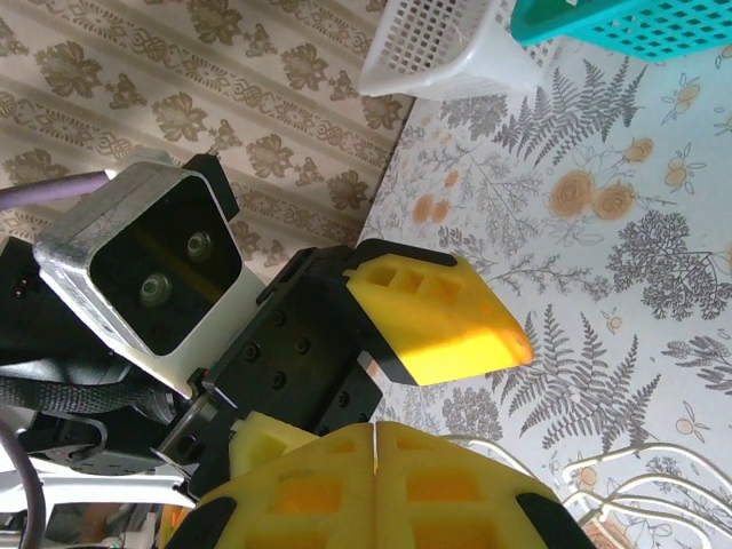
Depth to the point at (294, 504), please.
70 millimeters
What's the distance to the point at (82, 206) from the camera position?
116 millimeters
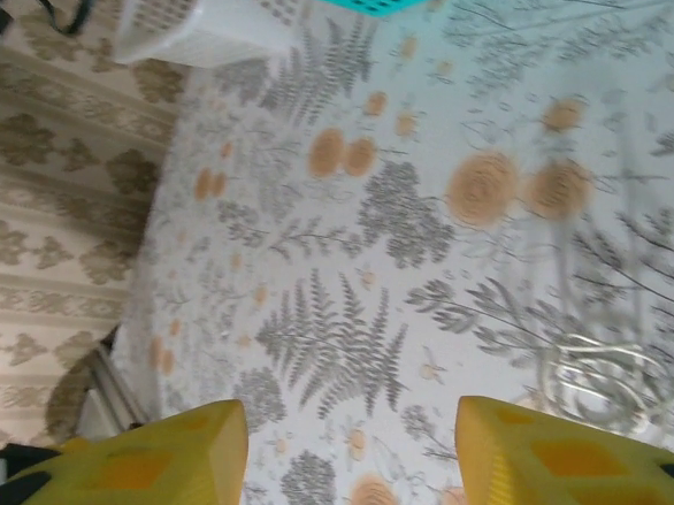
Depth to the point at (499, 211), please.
233 millimeters
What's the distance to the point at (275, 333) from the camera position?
358 millimeters
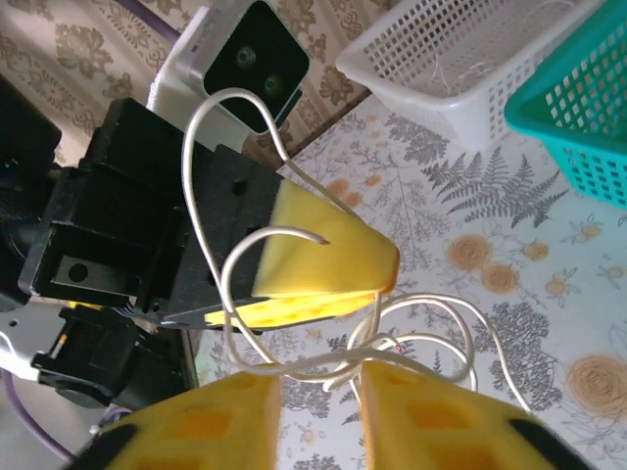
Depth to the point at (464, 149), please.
447 millimeters
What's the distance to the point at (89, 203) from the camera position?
116 millimeters
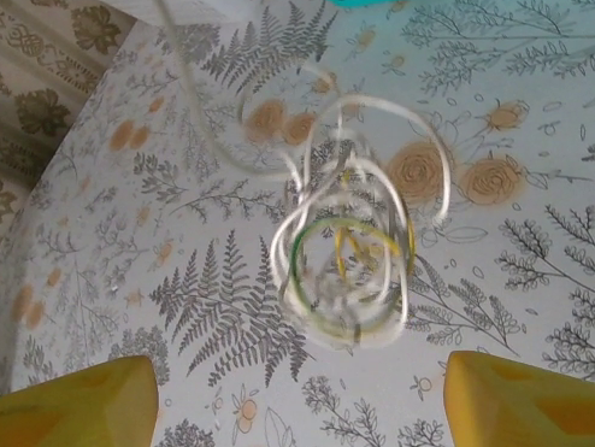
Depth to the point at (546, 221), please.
215 millimeters
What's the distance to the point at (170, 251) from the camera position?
372 millimeters
